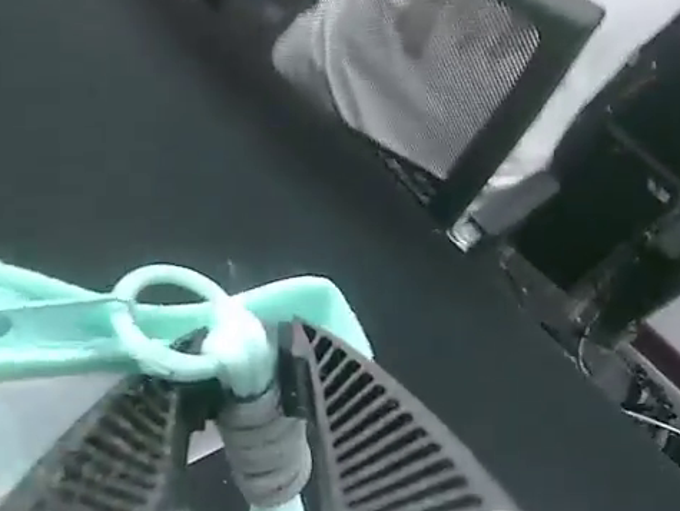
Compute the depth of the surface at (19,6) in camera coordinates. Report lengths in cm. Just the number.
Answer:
47.7
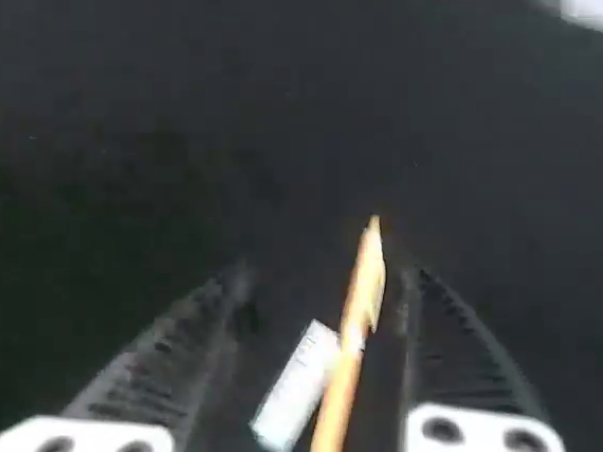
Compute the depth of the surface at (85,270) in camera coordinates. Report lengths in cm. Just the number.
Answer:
25.2
